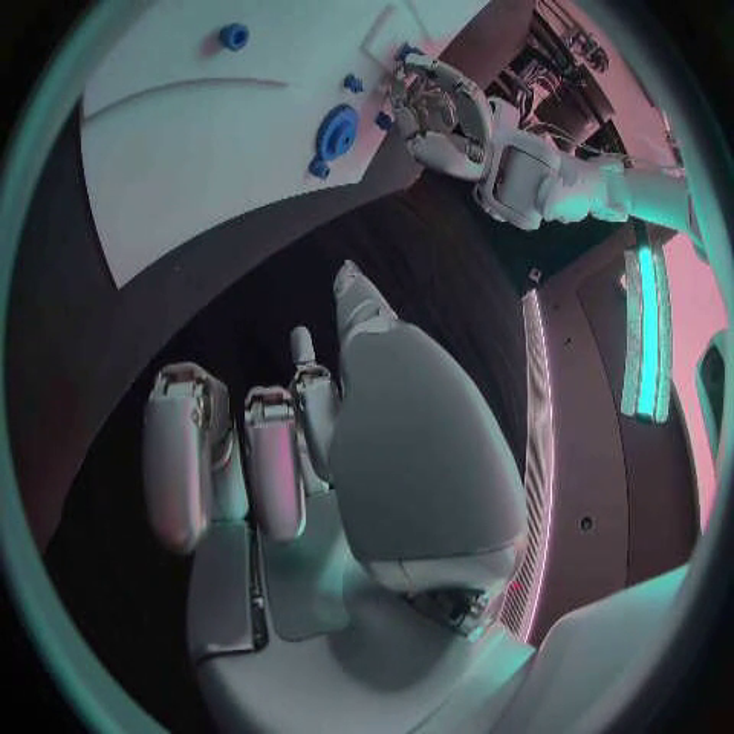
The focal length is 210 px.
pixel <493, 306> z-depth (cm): 151
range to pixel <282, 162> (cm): 17
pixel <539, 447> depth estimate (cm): 112
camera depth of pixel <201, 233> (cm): 16
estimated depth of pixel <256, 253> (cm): 27
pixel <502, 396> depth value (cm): 118
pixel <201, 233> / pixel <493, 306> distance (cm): 188
